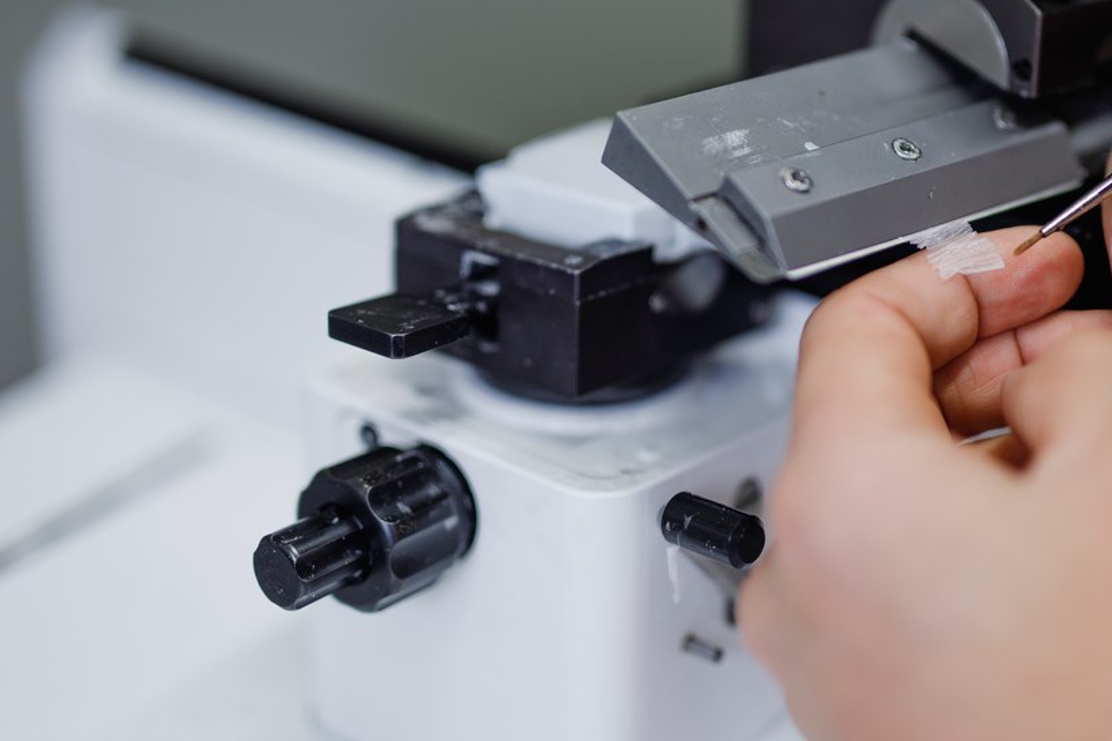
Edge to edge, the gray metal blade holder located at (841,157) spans 3 cm.
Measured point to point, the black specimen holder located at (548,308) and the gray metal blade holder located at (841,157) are 6 cm apart.
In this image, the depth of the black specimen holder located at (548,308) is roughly 34 cm.
